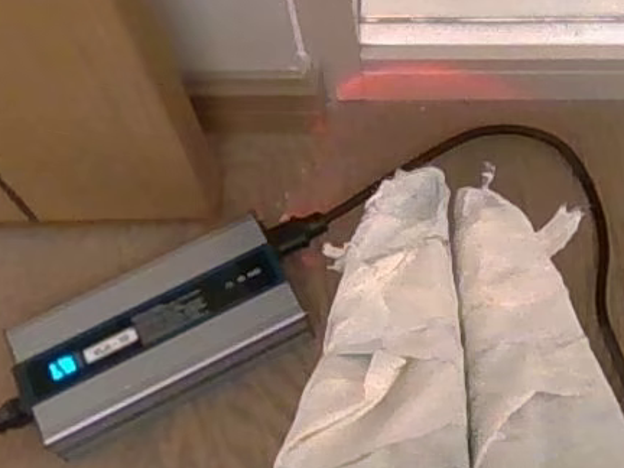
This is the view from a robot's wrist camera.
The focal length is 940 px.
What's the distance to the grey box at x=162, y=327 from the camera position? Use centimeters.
71
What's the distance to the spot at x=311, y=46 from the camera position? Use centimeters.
76
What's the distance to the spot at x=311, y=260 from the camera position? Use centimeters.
76
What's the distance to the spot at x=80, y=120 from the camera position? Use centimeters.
65
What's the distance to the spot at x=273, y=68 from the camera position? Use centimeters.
78
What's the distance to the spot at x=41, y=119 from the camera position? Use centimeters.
65
